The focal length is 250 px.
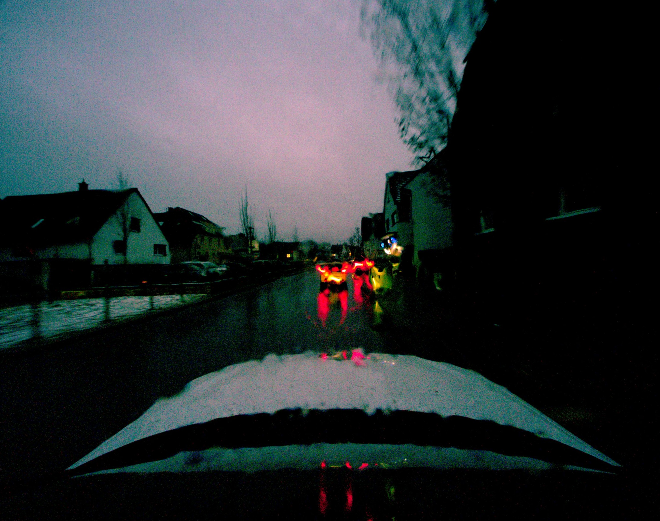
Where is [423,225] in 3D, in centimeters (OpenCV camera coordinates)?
(643, -242, 1783)

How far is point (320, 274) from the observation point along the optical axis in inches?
566

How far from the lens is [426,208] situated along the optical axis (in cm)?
1778

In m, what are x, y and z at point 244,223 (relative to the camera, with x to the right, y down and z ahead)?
(-6.69, -2.60, 18.40)

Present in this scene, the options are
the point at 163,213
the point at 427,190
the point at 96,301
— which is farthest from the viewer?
the point at 163,213

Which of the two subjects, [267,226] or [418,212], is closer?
[418,212]

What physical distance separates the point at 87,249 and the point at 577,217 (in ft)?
101

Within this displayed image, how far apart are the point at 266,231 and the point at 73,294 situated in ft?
50.2

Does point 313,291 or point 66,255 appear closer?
point 313,291

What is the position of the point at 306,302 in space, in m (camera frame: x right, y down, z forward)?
(-1.01, 1.58, 9.04)

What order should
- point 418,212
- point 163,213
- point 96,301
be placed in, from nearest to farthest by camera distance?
point 96,301 < point 418,212 < point 163,213

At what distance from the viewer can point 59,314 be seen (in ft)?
25.9

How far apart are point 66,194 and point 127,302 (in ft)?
86.3

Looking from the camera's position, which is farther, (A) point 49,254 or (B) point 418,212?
(A) point 49,254

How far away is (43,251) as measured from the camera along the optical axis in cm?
2135

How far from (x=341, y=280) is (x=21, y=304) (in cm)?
1388

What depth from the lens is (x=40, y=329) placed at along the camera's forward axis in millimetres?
5933

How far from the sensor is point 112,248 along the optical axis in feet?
73.9

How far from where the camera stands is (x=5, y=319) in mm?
7314

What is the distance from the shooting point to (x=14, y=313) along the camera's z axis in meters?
8.12

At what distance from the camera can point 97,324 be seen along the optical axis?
20.0ft

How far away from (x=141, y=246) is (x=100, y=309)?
834 inches

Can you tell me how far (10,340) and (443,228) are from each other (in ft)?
63.7
